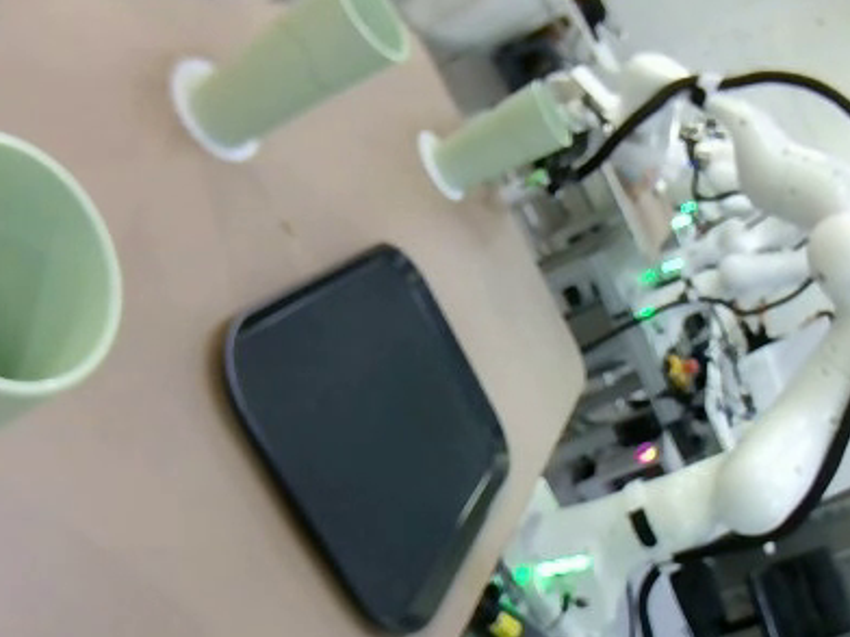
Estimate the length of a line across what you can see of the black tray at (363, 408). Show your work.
Real span: about 26.3 cm
Edges: (299, 289), (454, 574)
Span in the image = sqrt((454 - 299)^2 + (574 - 289)^2) = 324 px
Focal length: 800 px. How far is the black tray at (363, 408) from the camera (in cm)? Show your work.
Depth = focal length * real span / span in the image = 800 * 26.3 / 324 = 64.9 cm
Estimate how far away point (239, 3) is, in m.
0.66
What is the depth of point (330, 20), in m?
0.49
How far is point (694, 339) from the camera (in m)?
2.68
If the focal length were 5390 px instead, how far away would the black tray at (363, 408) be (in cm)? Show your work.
Depth = focal length * real span / span in the image = 5390 * 26.3 / 324 = 437.5 cm
